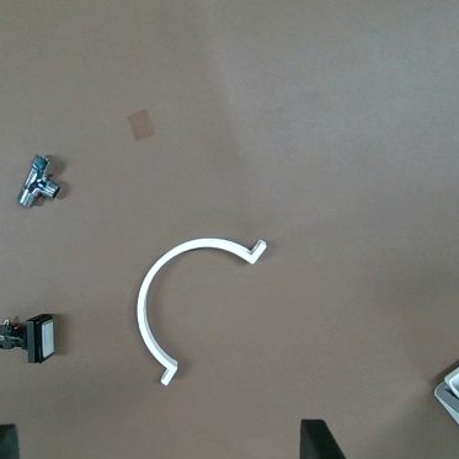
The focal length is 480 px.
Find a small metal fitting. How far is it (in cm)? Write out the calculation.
Pixel: (38, 185)
Edges: (27, 178), (58, 191)
Size in pixels = sqrt((58 - 27)^2 + (191 - 178)^2) = 34 px
Actual size ≈ 3.7 cm
Depth = focal length * actual size / size in pixels = 480 * 3.7 / 34 = 52.2 cm
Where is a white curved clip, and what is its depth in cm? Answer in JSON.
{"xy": [252, 255], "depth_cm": 53.1}
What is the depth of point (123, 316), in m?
0.559
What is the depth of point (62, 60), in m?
0.531
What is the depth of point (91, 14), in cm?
52.6
